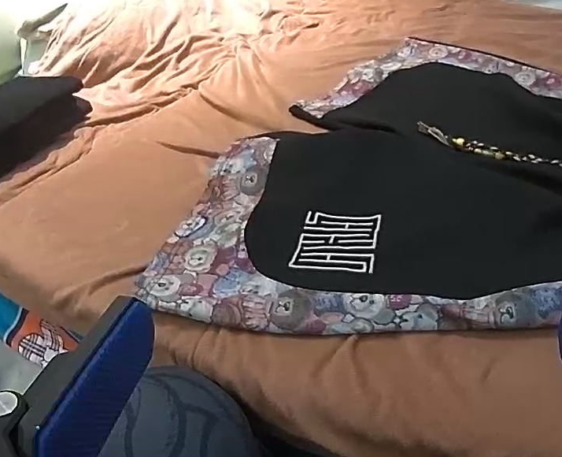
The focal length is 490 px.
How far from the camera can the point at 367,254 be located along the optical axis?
1.160ft

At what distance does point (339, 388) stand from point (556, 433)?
0.127 m

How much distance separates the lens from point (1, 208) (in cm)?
52.5

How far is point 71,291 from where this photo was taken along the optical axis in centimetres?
40.8

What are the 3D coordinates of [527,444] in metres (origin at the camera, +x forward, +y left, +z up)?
(0.235, -0.128, -0.121)

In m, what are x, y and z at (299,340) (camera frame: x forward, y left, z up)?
(0.317, -0.011, -0.071)

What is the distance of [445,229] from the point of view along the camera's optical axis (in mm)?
357

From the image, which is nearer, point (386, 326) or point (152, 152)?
point (386, 326)

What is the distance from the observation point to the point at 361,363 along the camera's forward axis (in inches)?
11.72

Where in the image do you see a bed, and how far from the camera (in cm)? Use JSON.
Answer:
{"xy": [440, 9], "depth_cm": 85.8}

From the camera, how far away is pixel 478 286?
311mm

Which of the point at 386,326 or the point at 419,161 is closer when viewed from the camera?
the point at 386,326

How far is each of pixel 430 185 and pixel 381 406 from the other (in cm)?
19.5

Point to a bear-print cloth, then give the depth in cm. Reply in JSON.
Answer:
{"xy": [220, 261], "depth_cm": 37.8}

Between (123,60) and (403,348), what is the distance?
0.711 m

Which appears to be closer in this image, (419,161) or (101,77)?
(419,161)

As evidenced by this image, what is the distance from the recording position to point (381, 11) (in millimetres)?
891

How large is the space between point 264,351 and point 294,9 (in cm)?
80.1

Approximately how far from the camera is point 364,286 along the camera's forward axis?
33.3cm
